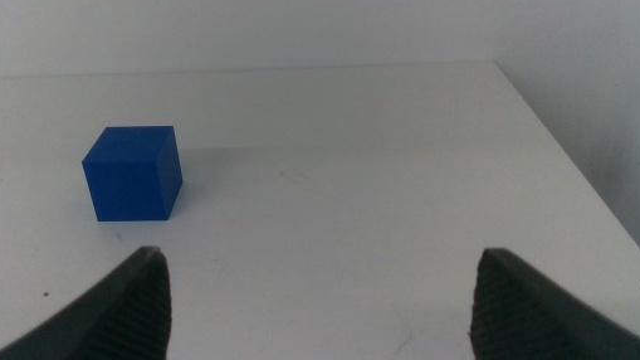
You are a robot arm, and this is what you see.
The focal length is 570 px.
fingertips → the blue cube - 29.3 centimetres
